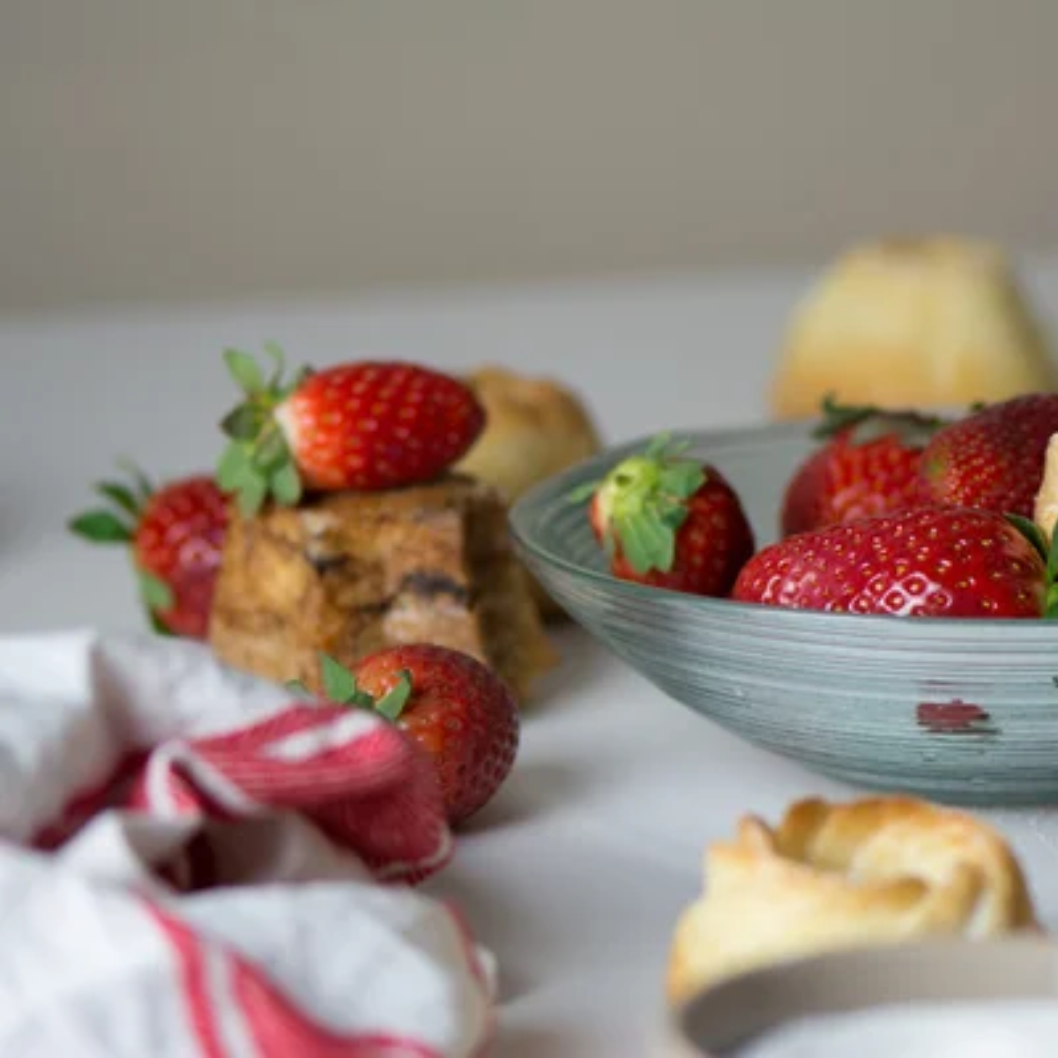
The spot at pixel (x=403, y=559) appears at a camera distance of 0.77 m.
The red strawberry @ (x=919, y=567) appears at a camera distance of 0.65 m.
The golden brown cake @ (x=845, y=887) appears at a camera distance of 0.56 m.
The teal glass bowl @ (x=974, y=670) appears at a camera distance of 0.64 m.
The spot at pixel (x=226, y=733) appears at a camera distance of 0.59 m.
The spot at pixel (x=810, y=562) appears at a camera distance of 0.67 m.
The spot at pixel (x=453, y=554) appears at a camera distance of 0.77 m.
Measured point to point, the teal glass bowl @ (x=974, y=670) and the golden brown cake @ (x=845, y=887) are 0.09 m apart.
